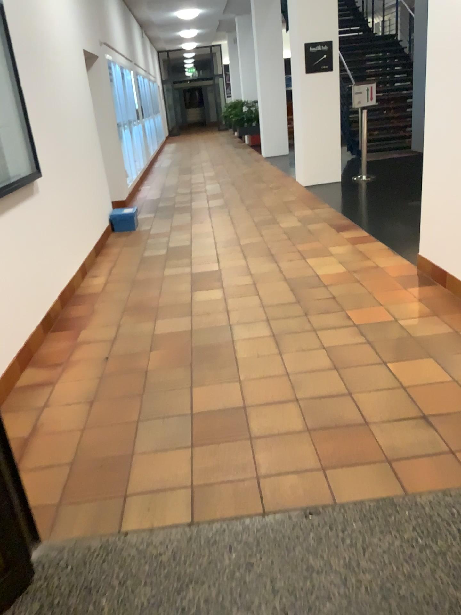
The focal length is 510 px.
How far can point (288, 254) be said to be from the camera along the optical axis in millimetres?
4586

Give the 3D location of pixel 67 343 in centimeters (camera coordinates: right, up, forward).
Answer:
(-105, -28, 330)

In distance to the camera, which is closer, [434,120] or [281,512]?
[281,512]

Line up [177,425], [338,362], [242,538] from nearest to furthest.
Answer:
[242,538] → [177,425] → [338,362]

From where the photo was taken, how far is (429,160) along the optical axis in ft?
11.6

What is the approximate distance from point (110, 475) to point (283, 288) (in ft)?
6.99

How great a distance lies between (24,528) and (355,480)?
1.16 meters

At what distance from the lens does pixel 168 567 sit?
1614 millimetres

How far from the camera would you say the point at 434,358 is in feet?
8.63

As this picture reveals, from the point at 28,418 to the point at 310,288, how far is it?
2.12 m

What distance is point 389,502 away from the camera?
1.77 metres

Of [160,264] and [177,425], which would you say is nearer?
[177,425]

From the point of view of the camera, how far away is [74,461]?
2160 mm

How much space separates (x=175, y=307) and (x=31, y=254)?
1032 millimetres

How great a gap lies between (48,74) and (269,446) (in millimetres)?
3716

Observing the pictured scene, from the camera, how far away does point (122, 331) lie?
11.1 feet

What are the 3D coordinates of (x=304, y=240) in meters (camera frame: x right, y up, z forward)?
(0.73, 0.59, 4.95)

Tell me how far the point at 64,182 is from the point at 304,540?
12.0ft

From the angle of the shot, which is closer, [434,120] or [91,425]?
[91,425]

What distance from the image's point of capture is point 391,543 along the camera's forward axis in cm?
161

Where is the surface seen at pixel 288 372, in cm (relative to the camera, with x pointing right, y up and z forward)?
(31, -37, 267)

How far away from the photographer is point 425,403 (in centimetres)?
228

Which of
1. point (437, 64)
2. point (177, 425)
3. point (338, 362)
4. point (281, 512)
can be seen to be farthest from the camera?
point (437, 64)
